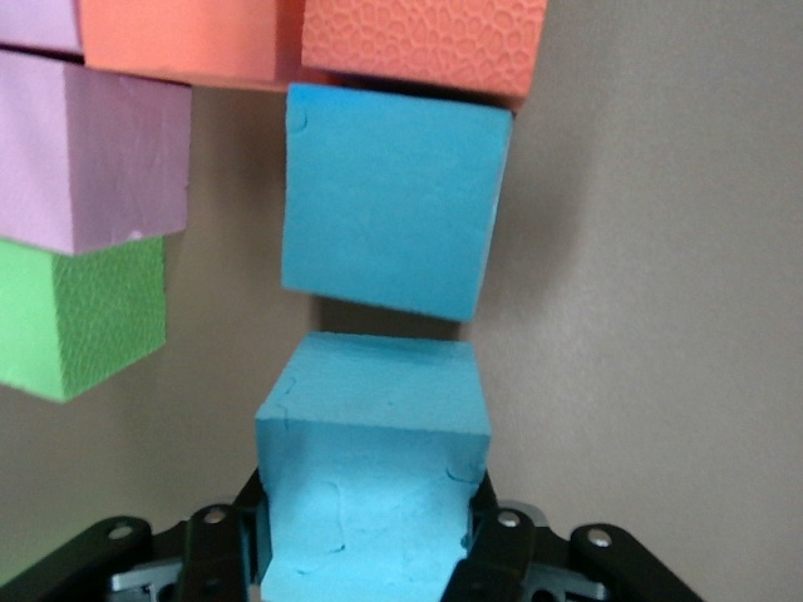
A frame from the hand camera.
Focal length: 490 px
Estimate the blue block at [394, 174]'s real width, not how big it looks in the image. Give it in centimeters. Around 5.9 centimeters across.
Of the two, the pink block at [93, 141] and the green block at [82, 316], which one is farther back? Farther: the green block
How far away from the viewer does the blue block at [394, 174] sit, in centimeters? Maybe 13.2 centimeters.
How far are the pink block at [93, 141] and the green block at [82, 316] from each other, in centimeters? That's roughly 6.7 centimeters.
